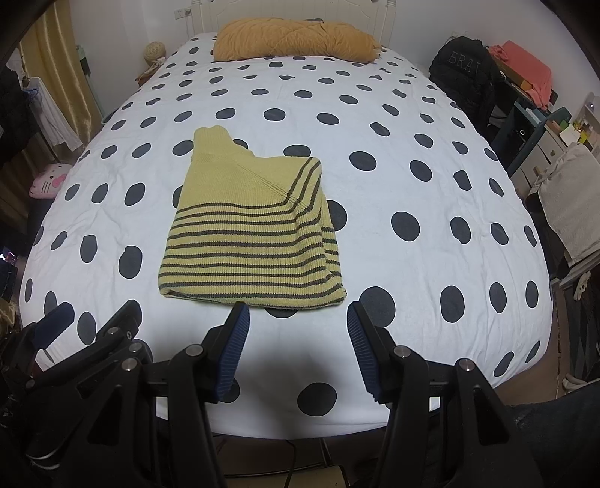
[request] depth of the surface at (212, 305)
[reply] Close to 33.0 centimeters.
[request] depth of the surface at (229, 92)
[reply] Close to 63.9 centimeters.
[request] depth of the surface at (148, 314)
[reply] Close to 31.2 centimeters.
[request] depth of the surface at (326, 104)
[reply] Close to 60.3 centimeters.
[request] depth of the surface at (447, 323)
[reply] Close to 31.8 centimeters.
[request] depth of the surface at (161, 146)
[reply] Close to 50.2 centimeters.
